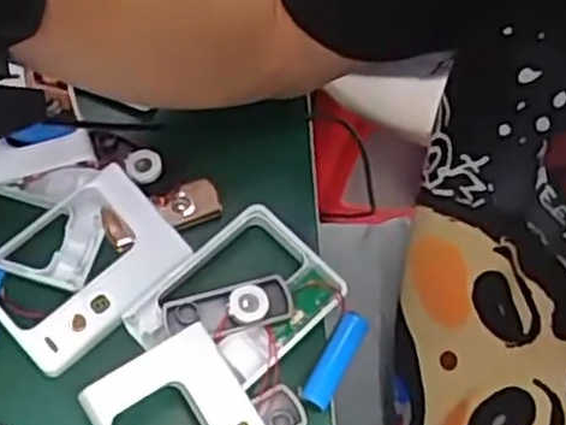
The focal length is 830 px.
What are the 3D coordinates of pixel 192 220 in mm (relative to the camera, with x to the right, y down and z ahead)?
(-47, 4, 429)

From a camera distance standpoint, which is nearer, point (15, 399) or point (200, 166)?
point (15, 399)

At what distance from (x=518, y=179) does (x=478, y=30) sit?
6.9 cm

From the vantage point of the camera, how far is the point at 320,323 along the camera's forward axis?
0.403 m

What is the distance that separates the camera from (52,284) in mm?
398

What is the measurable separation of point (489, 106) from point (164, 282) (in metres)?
0.171

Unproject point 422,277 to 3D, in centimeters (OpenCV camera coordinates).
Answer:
(7.2, 3.4, 44.0)

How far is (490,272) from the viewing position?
0.407 meters

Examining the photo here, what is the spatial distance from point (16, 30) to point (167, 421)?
0.195m

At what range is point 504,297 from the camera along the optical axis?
40.3cm

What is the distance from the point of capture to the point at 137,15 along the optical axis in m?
0.344

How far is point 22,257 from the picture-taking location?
40.3 cm

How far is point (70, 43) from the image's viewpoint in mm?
332

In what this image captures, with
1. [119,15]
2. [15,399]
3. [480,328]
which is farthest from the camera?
[480,328]

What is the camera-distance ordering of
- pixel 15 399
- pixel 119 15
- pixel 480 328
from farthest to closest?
pixel 480 328
pixel 15 399
pixel 119 15

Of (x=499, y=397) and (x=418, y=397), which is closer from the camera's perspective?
(x=499, y=397)

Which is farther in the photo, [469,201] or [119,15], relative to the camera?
[469,201]

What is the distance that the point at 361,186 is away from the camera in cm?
113.9

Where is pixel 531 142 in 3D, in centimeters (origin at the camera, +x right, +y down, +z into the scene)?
(10.3, -2.9, 35.7)

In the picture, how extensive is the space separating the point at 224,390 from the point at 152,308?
0.189 ft

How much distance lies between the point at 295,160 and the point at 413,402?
14.8 cm

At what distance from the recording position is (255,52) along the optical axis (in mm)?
397

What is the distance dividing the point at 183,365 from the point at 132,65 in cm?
13.5
